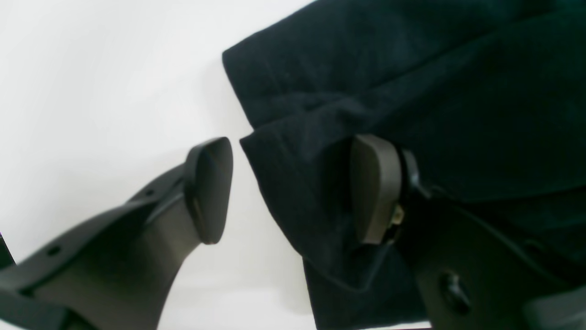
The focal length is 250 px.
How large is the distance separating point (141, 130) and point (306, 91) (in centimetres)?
11.5

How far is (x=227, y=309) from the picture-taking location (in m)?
0.185

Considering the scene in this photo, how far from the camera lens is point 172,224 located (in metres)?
0.076

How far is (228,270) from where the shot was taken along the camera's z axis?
0.573 feet

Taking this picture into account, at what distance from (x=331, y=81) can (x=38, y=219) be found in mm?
276

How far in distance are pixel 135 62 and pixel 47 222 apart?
0.573 feet

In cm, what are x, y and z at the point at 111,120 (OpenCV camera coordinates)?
(-12.4, -3.1, 16.5)

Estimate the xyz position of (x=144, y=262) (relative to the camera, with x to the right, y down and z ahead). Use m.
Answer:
(-0.042, 0.026, 0.068)

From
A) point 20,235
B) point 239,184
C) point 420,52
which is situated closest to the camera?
point 420,52

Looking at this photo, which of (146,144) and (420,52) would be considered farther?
(146,144)

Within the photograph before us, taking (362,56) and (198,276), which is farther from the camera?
(198,276)

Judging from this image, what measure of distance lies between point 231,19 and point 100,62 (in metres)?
0.093

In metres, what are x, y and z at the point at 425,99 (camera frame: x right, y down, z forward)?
(0.058, -0.031, 0.112)

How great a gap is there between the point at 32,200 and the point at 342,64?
27.6cm

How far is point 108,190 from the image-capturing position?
183mm

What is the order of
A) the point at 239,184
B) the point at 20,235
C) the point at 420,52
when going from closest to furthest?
the point at 420,52, the point at 239,184, the point at 20,235

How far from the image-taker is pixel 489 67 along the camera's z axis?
105mm

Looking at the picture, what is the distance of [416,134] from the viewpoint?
116 mm

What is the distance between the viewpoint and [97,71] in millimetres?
157

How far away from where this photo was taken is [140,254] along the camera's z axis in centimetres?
6.7

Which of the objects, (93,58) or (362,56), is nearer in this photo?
(362,56)

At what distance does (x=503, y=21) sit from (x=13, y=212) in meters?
0.385

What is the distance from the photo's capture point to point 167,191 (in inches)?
3.11
